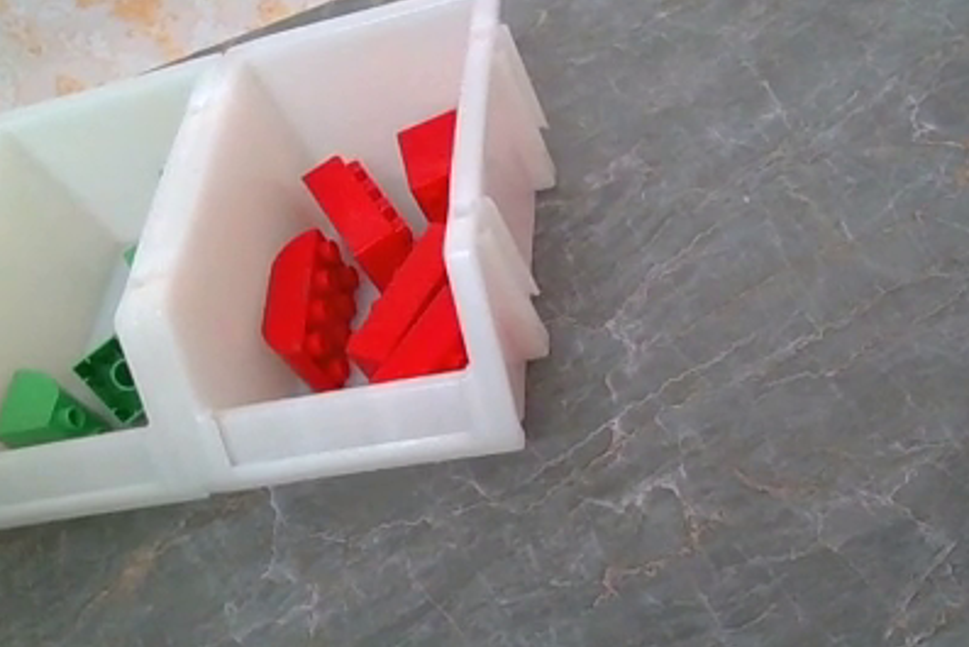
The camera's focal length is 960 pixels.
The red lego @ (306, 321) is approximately 3.3 cm in width.
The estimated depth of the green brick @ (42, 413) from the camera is 37.3 cm.
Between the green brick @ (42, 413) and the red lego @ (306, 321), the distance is 11.6 cm.
